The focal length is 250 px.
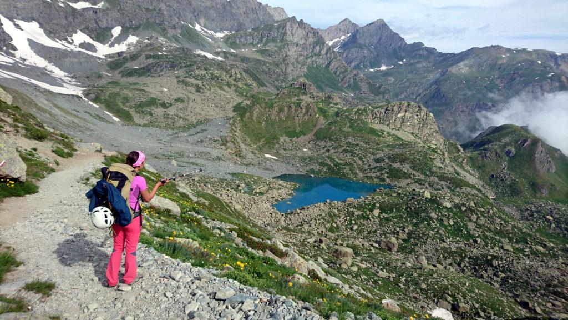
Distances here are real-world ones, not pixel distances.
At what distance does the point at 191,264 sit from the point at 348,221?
59434mm

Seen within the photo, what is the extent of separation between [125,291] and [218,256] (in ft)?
15.8

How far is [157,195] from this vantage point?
23297 millimetres

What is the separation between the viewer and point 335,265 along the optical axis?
124 feet

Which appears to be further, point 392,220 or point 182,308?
point 392,220

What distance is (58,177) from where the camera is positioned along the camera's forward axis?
2066 centimetres

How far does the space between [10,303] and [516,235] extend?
96300 mm

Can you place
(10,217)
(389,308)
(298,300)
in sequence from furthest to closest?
(389,308)
(10,217)
(298,300)

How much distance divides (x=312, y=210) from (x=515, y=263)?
1706 inches

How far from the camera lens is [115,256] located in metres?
7.76

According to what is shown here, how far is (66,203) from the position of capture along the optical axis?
1506cm

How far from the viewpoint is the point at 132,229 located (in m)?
8.17

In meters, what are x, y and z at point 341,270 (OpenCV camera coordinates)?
(8.31, 16.01, 36.53)

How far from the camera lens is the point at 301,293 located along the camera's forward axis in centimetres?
970

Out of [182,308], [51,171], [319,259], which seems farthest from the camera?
[319,259]

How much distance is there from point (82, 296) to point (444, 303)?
4294 cm

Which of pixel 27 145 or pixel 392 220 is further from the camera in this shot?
pixel 392 220

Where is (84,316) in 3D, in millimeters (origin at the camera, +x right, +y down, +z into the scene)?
(-5184, 4059, 6562)

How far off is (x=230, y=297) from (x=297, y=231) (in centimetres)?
4952

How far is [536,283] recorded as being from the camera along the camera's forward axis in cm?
4716

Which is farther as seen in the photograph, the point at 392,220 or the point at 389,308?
the point at 392,220

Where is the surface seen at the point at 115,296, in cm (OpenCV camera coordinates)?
(-500, 403, 747)

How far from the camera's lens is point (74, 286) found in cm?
747
